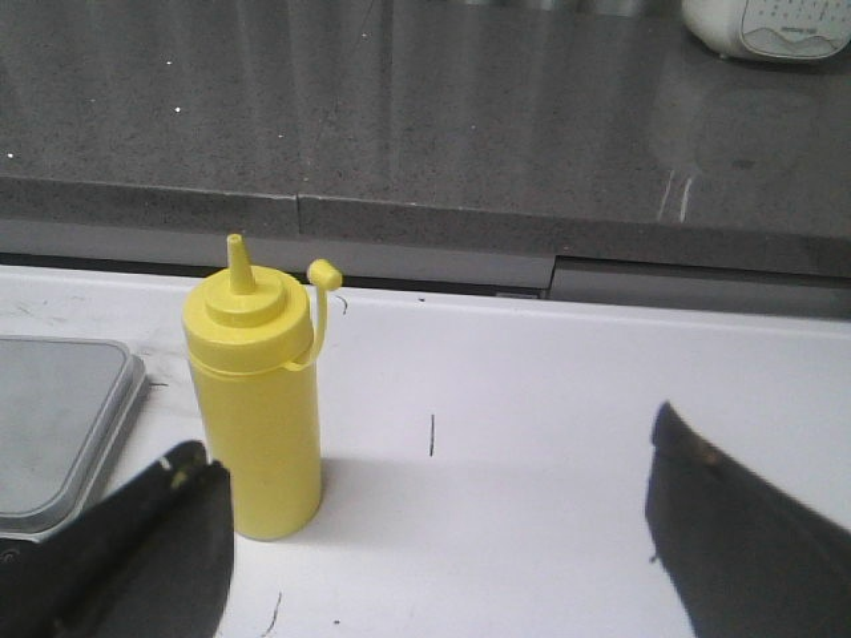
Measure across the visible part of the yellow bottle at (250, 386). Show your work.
Physical span ≈ 6.2 cm
Edge pixels: (192, 381), (315, 393)
Apparent span = √((315 - 192)² + (393 - 381)²) = 124 px
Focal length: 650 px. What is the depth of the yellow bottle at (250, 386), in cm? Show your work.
Distance = focal length × physical span / apparent span = 650 × 6.2 / 124 = 32.5 cm
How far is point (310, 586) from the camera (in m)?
0.379
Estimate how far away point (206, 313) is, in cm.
30.7
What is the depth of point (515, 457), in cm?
46.0
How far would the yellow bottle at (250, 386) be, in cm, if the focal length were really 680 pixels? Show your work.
Distance = focal length × physical span / apparent span = 680 × 6.2 / 124 = 34.0 cm
